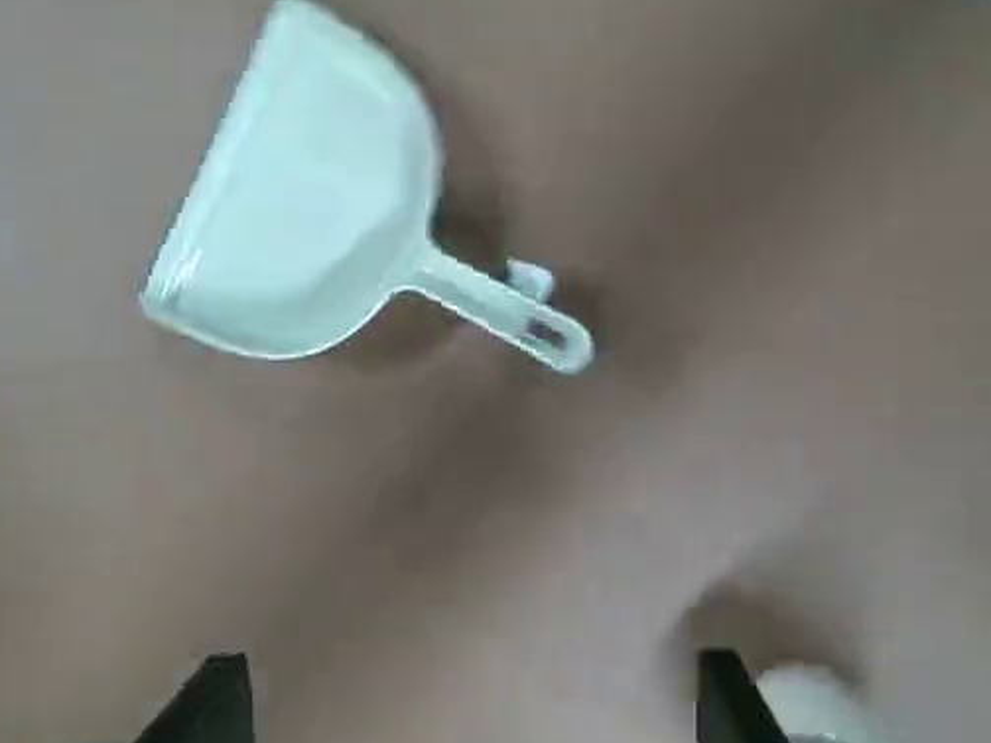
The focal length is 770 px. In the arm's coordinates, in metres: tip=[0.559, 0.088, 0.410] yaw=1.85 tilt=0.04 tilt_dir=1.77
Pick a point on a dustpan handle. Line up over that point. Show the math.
Dustpan handle: pixel (548, 336)
Where the gripper would land: (490, 399)
Error right in the image ~ 0.037 m
Error up in the image ~ 0.049 m
Image right, in the arm's axes = (cos(yaw), sin(yaw)) = (cos(1.85), sin(1.85)) = (-0.276, 0.961)
Image up, in the arm's axes = (-sin(yaw), cos(yaw)) = (-0.961, -0.276)
Move = error right * image right + error up * image up = 0.037 * (-0.276, 0.961) + 0.049 * (-0.961, -0.276) = (-0.057, 0.022) m
Target = tip + move = (0.559, 0.088) + (-0.057, 0.022) = (0.502, 0.110) m
Length of the move = sqrt((-0.057)**2 + 0.022**2) = 0.061 m
Lined up before moving (within 0.02 m)? 0.061 >= 0.02, so no
